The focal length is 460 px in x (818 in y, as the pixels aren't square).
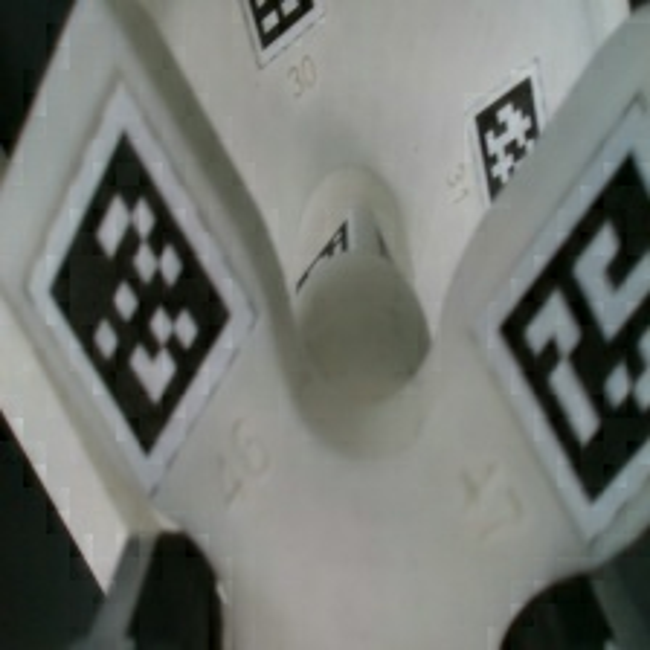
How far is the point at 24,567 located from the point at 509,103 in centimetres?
24.0

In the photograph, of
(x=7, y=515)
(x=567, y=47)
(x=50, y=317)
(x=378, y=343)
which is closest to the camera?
(x=50, y=317)

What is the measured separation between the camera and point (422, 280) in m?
0.179

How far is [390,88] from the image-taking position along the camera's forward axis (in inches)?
6.36

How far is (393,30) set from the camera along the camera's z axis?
0.516ft

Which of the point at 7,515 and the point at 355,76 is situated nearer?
the point at 355,76

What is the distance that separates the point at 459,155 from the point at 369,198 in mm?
36

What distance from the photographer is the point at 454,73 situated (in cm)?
16.0

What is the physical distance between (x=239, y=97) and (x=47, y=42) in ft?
0.222

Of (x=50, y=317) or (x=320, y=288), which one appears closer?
(x=50, y=317)

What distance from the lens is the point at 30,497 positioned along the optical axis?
0.207m

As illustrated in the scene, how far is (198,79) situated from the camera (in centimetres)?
16.1

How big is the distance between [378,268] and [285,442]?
51 mm

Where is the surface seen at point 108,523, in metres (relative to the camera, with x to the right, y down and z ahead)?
(-0.085, 0.044, 0.177)

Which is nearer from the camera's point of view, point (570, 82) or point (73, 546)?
point (570, 82)

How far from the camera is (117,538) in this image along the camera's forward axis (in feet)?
0.586

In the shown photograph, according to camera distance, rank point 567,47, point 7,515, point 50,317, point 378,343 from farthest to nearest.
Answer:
1. point 7,515
2. point 567,47
3. point 378,343
4. point 50,317

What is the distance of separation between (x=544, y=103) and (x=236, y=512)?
141mm

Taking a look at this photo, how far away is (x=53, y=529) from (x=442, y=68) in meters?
0.202

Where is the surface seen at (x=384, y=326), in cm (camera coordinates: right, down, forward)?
(1.2, 0.1, 10.2)

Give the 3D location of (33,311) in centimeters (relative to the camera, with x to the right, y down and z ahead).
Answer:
(-4.0, -0.1, 6.3)

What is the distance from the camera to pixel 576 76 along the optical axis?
0.159 meters

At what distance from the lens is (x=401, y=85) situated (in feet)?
0.529
